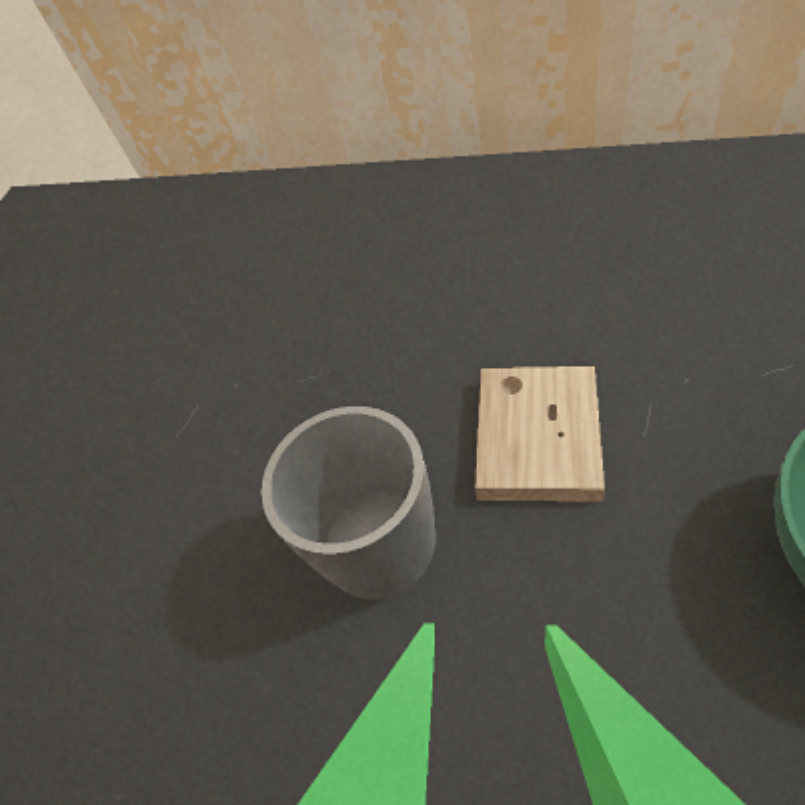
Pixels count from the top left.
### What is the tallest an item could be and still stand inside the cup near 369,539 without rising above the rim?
Roughly 3.1 inches.

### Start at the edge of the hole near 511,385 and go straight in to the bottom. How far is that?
Roughly 0.3 inches.

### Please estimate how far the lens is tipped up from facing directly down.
Roughly 37°.

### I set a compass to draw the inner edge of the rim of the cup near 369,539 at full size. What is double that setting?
Roughly 2.8 inches.

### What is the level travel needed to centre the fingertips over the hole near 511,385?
Roughly 7.9 inches.

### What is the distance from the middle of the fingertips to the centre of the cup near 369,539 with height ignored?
Roughly 5.1 inches.

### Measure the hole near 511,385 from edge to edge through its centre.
Roughly 0.6 inches.

